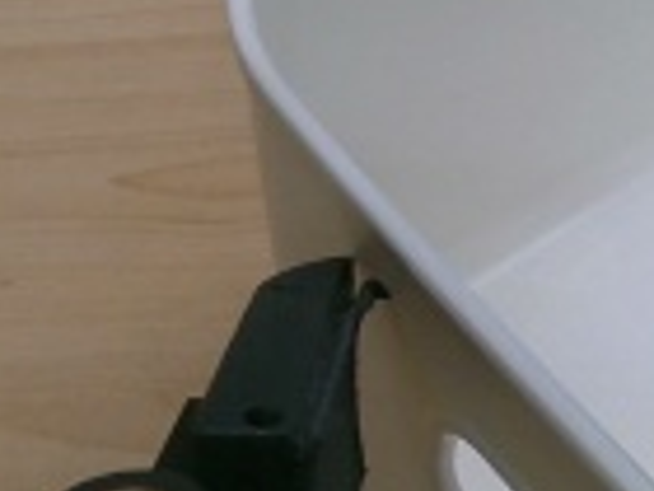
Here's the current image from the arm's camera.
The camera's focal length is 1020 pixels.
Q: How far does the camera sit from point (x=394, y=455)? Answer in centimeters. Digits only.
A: 13.2
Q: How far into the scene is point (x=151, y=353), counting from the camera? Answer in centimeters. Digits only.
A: 19.9
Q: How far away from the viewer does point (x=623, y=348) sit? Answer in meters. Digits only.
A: 0.196
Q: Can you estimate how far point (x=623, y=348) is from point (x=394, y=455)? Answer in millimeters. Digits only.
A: 81
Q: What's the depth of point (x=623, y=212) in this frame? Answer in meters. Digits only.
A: 0.218
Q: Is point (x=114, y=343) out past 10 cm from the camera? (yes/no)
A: Yes.
